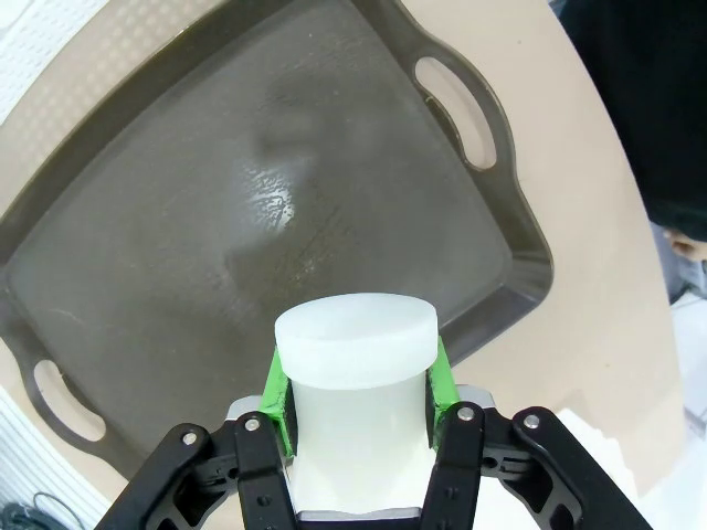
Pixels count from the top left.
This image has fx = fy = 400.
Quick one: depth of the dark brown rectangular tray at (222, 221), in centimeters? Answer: 25.3 cm
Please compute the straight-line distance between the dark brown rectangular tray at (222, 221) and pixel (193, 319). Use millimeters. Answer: 75 mm
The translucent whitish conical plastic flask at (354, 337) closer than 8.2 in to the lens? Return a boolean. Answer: true
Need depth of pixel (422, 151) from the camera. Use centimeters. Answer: 25.4 cm
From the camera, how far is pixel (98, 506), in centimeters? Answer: 31.9 cm
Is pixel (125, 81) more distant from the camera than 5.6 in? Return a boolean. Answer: true
